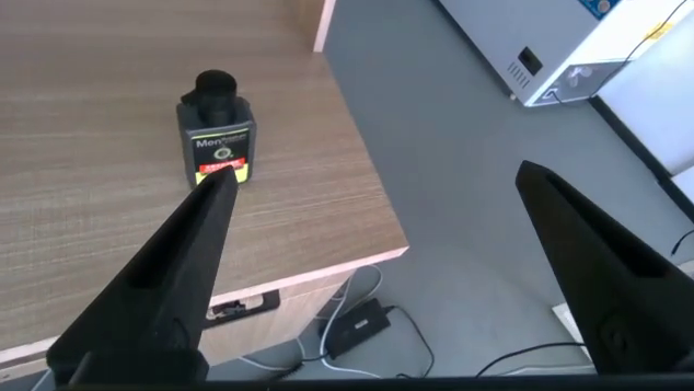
- For this image, is the spot at 87,343 less than 0.03 m away from the camera?
- No.
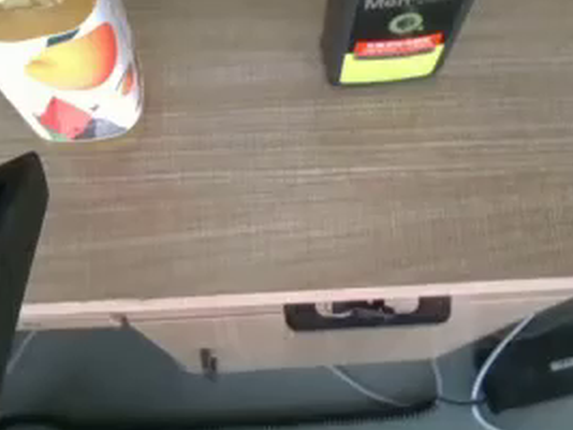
- For this image, is the spot at 125,366 less than 0.8 m away from the camera?
- No.
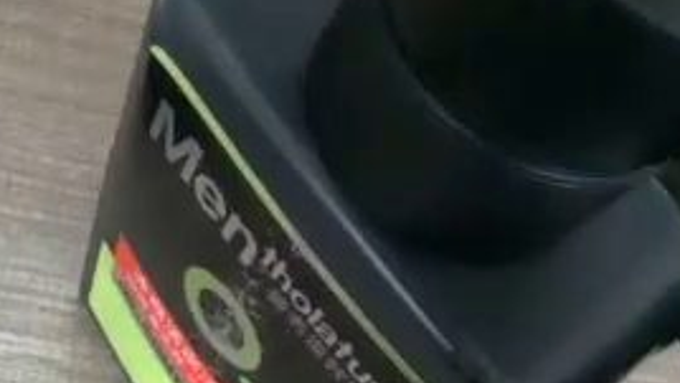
- For this image, is the spot at 326,191 less than 0.13 m away from the camera?
- Yes.
